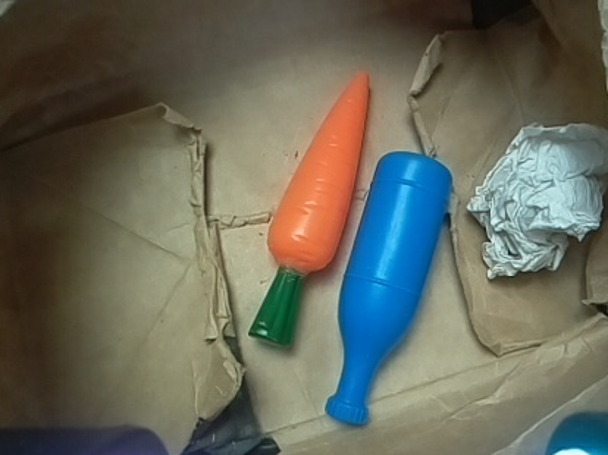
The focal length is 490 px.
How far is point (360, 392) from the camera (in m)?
0.194
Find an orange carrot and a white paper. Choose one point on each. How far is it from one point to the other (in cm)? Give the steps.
Orange carrot: at (322, 201), depth ≈ 20.0 cm
White paper: at (541, 198), depth ≈ 18.0 cm
Difference across the image ≈ 8.3 cm
Depth difference = 20.0 - 18.0 = 2.0 cm
Total distance = √(difference across the image² + depth difference²) = √(8.3² + 2.0²) = 8.5 cm
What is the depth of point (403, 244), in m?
0.192
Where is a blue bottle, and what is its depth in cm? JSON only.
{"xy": [386, 266], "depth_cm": 19.0}
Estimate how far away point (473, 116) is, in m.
0.224
